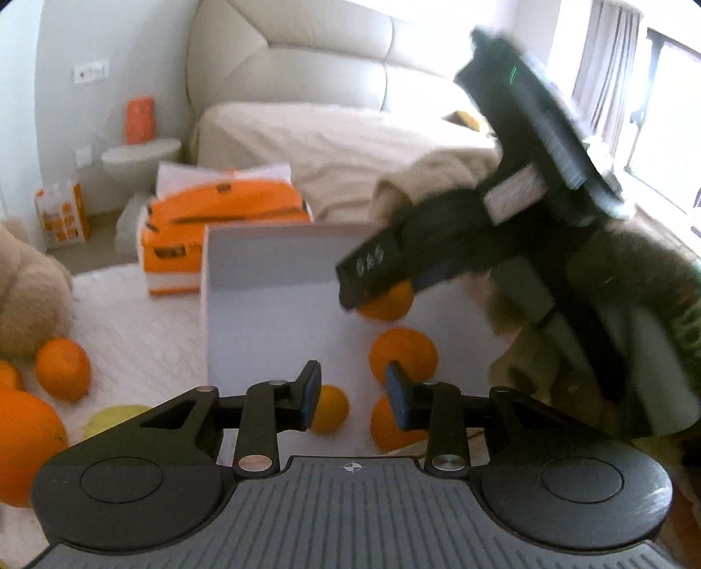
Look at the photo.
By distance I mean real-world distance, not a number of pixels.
distance point (x=284, y=10) and point (x=294, y=303)
Answer: 135.0 cm.
Please tell me the depth of point (x=284, y=10) as seen from the camera.
Answer: 95.3 cm.
How do point (x=455, y=539) and point (x=294, y=303) compare, which is closer to the camera?
Answer: Point (x=455, y=539).
Which one is more in the foreground, point (x=475, y=356) or point (x=175, y=79)?
Answer: Point (x=475, y=356).
Say the depth of point (x=129, y=212).
Answer: 108.7 cm.
How far off is point (x=612, y=329) from whoever took this picture?
Answer: 9.0 cm.
